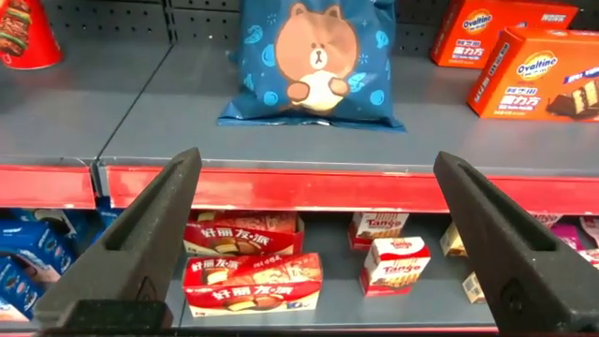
the blue bear bag at [314, 61] or the point at [61, 265] nearer camera: The blue bear bag at [314, 61].
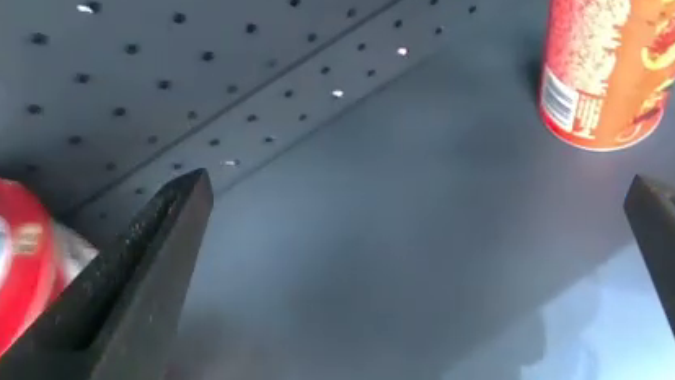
the back can at [630, 26] or the point at [88, 299] nearer camera: The point at [88, 299].
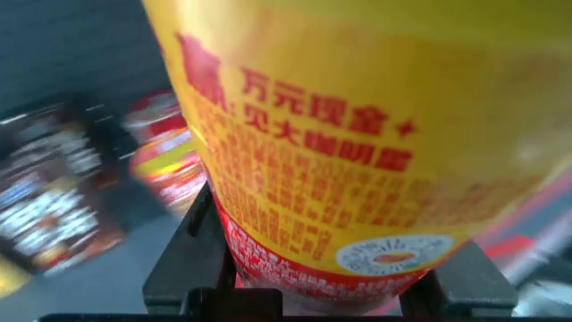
the point at [189, 161] or the point at [278, 277] nearer camera: The point at [278, 277].
